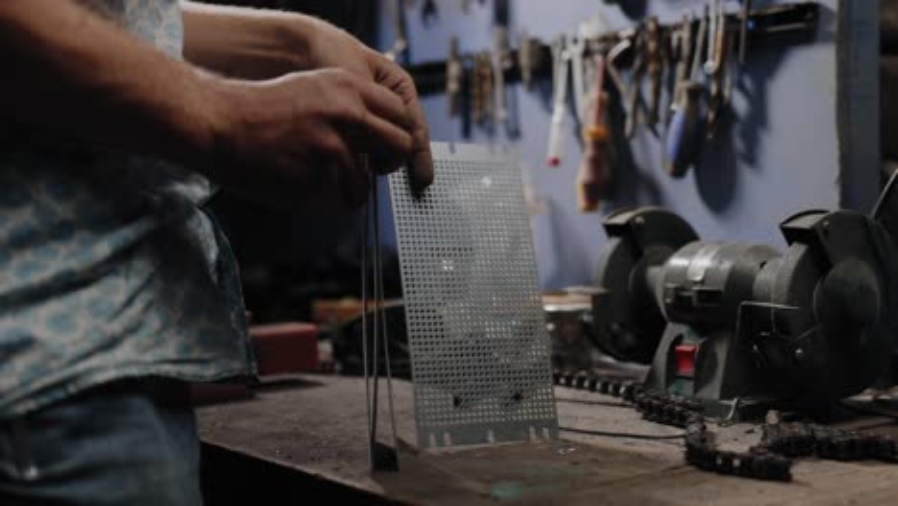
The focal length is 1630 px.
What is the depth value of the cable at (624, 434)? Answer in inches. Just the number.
61.3
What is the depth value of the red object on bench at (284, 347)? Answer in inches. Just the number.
78.8
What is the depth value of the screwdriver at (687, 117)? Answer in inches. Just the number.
86.5
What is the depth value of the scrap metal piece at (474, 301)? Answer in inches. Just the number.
59.1
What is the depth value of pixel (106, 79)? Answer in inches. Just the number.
43.3
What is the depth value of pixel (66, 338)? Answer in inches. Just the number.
44.5
